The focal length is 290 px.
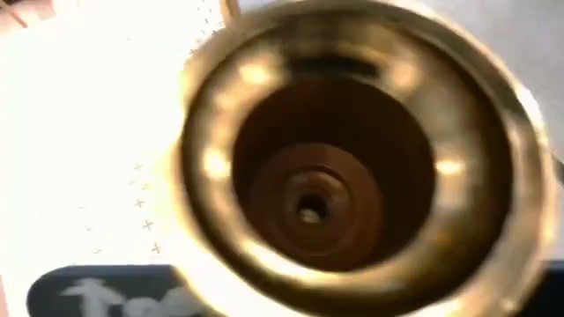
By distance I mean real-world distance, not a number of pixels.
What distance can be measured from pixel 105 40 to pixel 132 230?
0.254 m

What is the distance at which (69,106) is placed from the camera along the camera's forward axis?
1.152 ft

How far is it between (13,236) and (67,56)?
0.229 m

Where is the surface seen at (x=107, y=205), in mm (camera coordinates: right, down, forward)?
(-185, 51, 305)

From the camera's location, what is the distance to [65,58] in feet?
1.221

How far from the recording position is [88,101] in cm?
35.1

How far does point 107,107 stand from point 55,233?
0.151 meters

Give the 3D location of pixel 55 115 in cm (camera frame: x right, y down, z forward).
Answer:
(-27.7, -5.2, 34.8)

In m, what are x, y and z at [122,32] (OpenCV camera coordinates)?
(-0.208, -0.165, 0.371)

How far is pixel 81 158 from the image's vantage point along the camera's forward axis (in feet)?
1.078

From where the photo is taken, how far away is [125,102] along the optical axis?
34.6 cm

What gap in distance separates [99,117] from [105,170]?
0.070 meters

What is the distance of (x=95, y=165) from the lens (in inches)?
12.77

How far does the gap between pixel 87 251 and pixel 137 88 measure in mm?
191

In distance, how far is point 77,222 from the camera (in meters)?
0.300

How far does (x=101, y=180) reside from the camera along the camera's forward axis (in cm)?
31.8

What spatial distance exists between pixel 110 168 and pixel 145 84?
10.9cm

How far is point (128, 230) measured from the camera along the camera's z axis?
290 mm
